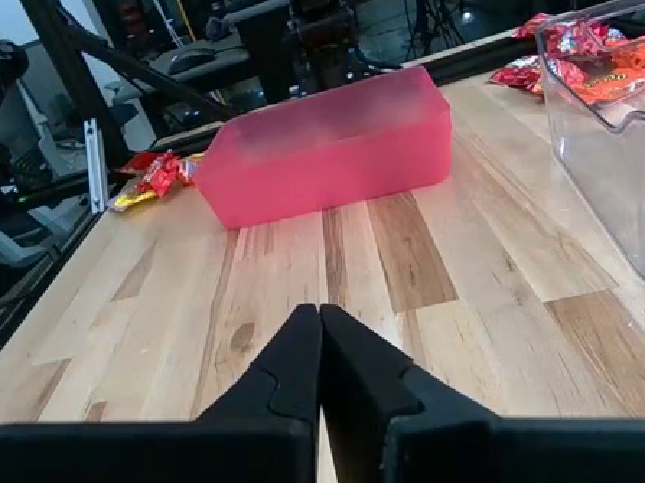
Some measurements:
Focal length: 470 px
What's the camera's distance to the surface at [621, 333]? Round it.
27 centimetres
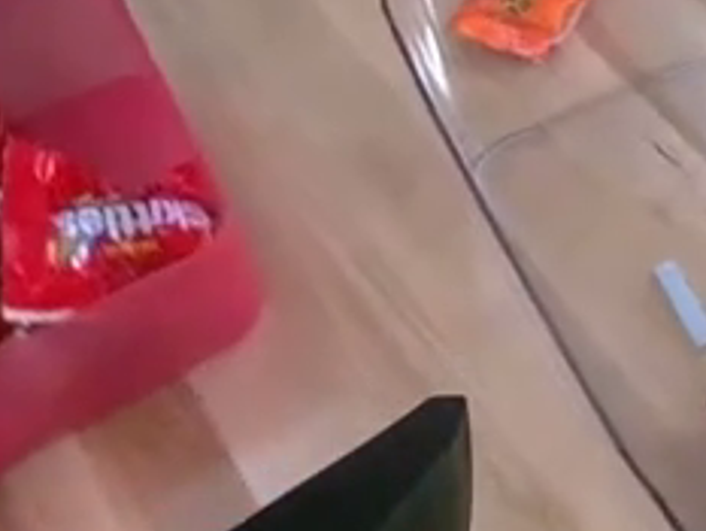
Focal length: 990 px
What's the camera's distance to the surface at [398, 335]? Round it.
39 centimetres
